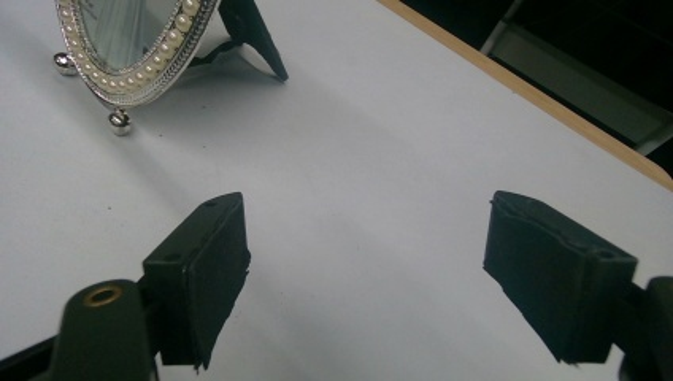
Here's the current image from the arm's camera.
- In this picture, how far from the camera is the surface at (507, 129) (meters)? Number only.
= 0.318
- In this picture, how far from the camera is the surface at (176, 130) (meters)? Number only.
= 0.197
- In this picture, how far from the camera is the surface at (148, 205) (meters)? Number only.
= 0.164
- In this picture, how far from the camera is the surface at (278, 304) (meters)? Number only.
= 0.155
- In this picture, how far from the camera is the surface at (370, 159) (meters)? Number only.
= 0.233
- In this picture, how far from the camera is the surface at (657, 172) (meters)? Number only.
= 0.411
